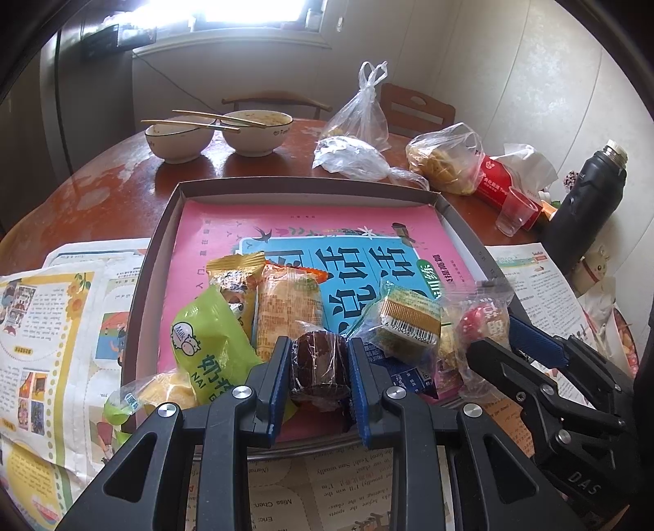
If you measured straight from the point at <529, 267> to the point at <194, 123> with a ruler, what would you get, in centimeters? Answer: 54.2 centimeters
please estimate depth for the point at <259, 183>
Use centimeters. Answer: Close to 23.3 centimeters.
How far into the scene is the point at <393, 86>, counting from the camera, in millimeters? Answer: The depth is 847 millimeters.
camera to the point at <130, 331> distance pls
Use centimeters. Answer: Approximately 11.1 centimeters.
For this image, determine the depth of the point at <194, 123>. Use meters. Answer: About 0.268 meters.
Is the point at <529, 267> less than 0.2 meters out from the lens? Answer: no
